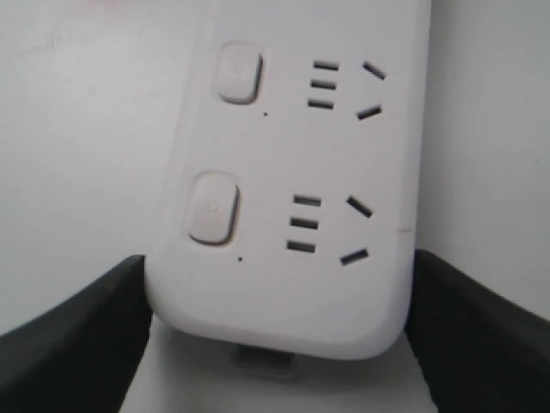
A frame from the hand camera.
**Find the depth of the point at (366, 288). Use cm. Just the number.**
10.8

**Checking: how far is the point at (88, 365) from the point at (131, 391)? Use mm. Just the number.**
52

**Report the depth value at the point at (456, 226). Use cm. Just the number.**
14.3

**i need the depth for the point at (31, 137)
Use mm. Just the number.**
152

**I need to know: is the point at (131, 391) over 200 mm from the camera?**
No.

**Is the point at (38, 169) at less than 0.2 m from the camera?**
Yes.

